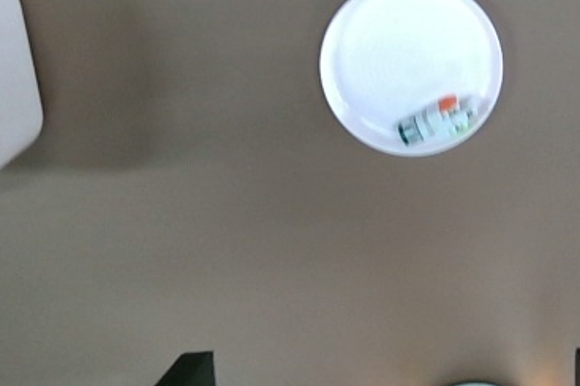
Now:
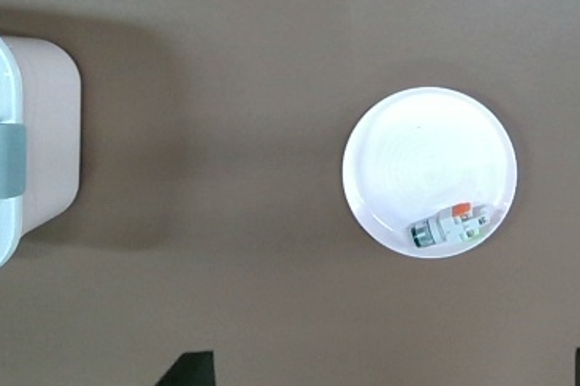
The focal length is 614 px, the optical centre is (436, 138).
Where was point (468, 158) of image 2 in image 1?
[451, 49]
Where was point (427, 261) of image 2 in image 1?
[417, 158]
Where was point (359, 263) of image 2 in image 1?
[348, 164]
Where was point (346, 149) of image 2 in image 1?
[322, 50]
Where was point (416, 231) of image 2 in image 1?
[403, 129]
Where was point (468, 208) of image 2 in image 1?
[455, 101]
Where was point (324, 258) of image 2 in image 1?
[312, 162]
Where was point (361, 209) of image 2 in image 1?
[344, 113]
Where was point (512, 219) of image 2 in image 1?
[501, 108]
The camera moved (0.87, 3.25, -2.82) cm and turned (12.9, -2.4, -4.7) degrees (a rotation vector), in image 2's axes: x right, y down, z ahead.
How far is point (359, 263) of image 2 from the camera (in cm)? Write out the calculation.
Same point in image 1: (348, 164)
Lens distortion: small
Without the rotation = (348, 164) rotated by (-12.9, 2.4, 4.7) degrees = (364, 299)
Shift in y = 299 - 263 = 36 px
Pixels from centre = 299 - 138 = 161 px
Depth = (focal length * move down - pixels from centre * move ahead) / shift = (614 * 3.25 - 161 * (-2.82)) / 36 = (1995.5 - (-454.02)) / 36 = 2449.52 / 36 = 68.0 cm
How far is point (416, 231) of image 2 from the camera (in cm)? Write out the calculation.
Same point in image 1: (403, 129)
Lens distortion: small
Without the rotation = (403, 129) rotated by (-12.9, 2.4, 4.7) degrees = (423, 267)
Shift in y = 267 - 231 = 36 px
Pixels from centre = 267 - 138 = 129 px
Depth = (focal length * move down - pixels from centre * move ahead) / shift = (614 * 3.25 - 129 * (-2.82)) / 36 = (1995.5 - (-363.78)) / 36 = 2359.28 / 36 = 65.5 cm
